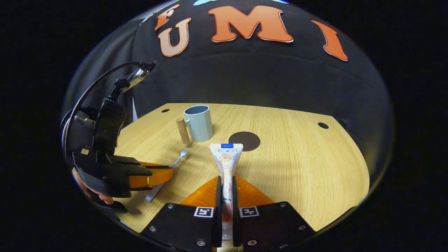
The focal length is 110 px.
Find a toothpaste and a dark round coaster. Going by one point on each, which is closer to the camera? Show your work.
Toothpaste: at (226, 151), depth ≈ 15.9 cm
Dark round coaster: at (245, 137), depth ≈ 33.0 cm
Depths: 15.9 < 33.0
Closer: toothpaste
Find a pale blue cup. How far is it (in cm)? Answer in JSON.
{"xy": [196, 114], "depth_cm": 28.4}
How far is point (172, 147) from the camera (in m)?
0.316
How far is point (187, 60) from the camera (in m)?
0.479
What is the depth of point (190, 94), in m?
0.639
